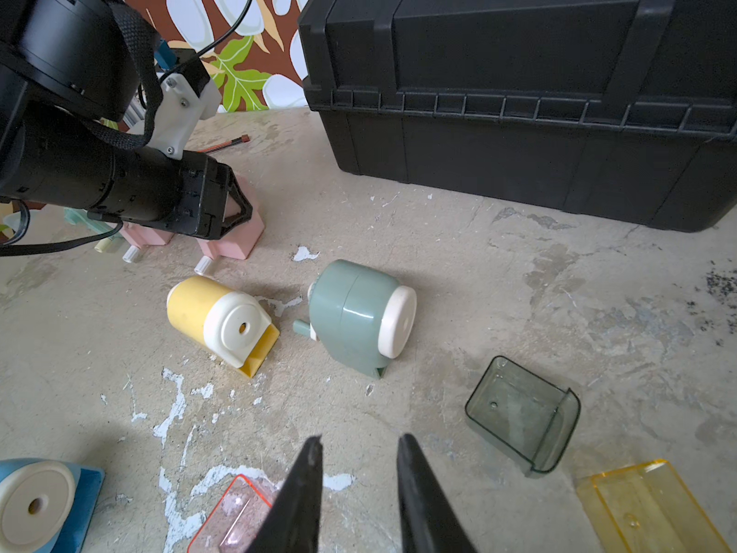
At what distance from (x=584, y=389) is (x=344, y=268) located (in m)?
0.19

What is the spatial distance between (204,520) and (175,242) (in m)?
0.32

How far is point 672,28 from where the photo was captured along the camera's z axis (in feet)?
0.64

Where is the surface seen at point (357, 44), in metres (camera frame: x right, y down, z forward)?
(-0.011, -0.204, 0.291)

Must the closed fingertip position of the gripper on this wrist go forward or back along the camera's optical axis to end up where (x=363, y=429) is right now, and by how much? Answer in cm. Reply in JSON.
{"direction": "forward", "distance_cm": 14.8}

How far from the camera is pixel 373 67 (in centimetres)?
29.9

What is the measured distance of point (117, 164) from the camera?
0.677 ft

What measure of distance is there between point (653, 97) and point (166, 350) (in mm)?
462

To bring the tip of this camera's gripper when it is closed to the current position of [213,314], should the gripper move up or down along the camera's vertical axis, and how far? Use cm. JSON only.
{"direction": "up", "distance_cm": 2.5}

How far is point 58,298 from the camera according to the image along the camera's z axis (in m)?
0.40

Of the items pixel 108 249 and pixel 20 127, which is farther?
pixel 108 249

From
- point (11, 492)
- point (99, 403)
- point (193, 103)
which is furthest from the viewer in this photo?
point (99, 403)

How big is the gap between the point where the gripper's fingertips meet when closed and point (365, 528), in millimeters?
156

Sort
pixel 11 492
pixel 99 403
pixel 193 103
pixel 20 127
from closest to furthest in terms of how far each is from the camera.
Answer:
pixel 20 127 < pixel 11 492 < pixel 193 103 < pixel 99 403

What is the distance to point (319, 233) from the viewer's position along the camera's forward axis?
37.5 centimetres

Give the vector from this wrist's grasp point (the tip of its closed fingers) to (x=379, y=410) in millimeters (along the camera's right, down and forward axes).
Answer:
(11, 49, 154)

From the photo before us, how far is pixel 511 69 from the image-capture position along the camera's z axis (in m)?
0.25

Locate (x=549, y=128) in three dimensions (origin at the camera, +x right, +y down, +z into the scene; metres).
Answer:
(0.150, -0.115, 0.264)

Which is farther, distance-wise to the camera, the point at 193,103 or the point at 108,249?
the point at 108,249

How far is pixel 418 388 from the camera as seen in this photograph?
0.25 m

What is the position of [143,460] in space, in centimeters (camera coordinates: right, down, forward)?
(-19.4, 14.7, 25.8)

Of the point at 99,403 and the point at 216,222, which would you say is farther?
the point at 99,403

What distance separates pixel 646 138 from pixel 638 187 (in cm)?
4.7

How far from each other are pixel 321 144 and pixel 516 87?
1.007ft

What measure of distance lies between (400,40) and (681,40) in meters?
0.19

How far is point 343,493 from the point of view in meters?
0.22

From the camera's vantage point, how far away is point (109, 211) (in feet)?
0.71
